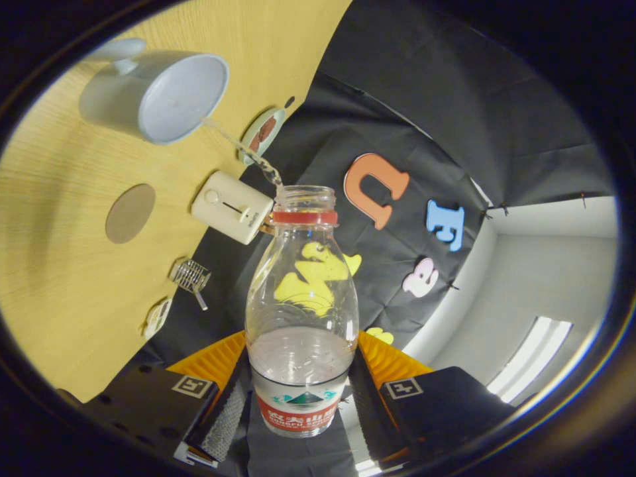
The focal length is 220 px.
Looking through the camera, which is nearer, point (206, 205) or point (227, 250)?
point (206, 205)

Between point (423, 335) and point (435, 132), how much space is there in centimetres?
143.3

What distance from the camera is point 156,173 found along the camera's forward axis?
0.217m

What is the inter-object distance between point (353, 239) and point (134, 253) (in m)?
0.799

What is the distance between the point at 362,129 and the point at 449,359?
1.759 meters

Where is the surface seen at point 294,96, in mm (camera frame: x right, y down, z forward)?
(-62, -517, 543)

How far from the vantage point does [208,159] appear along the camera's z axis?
1.150ft

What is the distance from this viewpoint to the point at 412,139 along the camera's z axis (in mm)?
914

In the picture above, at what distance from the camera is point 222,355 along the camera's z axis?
0.303 feet

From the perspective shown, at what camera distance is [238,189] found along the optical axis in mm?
428

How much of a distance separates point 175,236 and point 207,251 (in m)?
0.338

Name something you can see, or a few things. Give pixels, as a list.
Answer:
- white mug [161, 96]
- thin clear stream [242, 149]
- wooden bench [69, 265]
- red neck ring [305, 217]

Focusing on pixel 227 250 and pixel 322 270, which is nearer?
pixel 322 270

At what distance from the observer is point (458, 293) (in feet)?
4.183

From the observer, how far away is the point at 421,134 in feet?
3.019

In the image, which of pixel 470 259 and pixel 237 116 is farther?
pixel 470 259

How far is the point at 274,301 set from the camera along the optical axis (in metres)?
0.092

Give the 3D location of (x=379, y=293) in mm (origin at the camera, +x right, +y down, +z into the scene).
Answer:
(311, 313, 1027)
